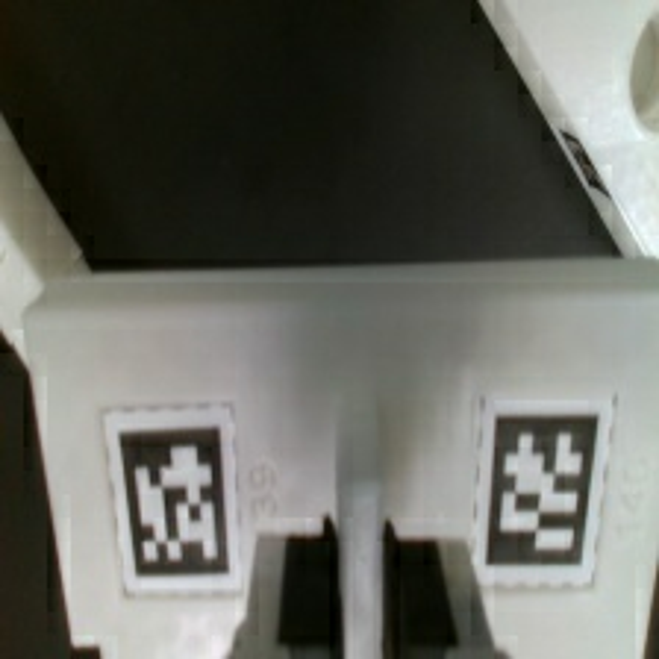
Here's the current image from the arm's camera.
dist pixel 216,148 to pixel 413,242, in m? 0.089 m
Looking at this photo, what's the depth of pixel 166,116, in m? 0.199 m
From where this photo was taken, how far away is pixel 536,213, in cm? 20.3 cm
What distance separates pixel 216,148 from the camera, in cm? 20.1 cm
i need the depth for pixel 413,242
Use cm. 20.7 cm
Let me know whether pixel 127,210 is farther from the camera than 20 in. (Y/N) N
